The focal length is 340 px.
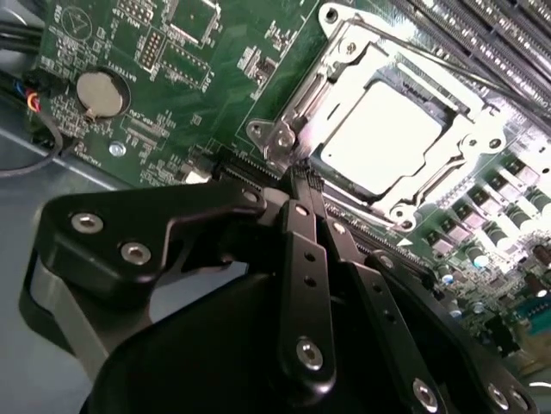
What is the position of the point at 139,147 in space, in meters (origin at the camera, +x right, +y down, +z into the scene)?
(-0.066, -0.028, 0.167)

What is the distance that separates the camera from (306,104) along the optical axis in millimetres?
144

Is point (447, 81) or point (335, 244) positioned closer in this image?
point (335, 244)

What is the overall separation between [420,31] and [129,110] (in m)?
0.13

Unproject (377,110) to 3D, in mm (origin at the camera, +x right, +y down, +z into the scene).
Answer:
(43, -40, 143)

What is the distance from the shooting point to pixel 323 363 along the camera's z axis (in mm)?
63

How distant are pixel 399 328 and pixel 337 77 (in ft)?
0.33

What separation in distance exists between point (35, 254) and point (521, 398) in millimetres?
114

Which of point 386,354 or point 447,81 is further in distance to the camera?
point 447,81

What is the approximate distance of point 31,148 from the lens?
0.16m

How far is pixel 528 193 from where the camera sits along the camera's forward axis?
0.17 meters

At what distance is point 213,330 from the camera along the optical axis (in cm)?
6.8

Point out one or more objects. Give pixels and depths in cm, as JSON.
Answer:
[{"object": "thin lever rod", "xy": [413, 48], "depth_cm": 13.5}, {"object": "coin battery", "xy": [102, 90], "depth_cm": 14.6}, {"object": "cpu cover", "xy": [477, 141], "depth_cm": 14.9}]

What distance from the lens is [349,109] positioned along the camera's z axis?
0.14m

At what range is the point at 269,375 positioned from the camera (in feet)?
0.20

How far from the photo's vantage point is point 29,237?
0.13m

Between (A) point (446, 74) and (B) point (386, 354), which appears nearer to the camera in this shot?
(B) point (386, 354)

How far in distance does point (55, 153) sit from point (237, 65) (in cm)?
8.9
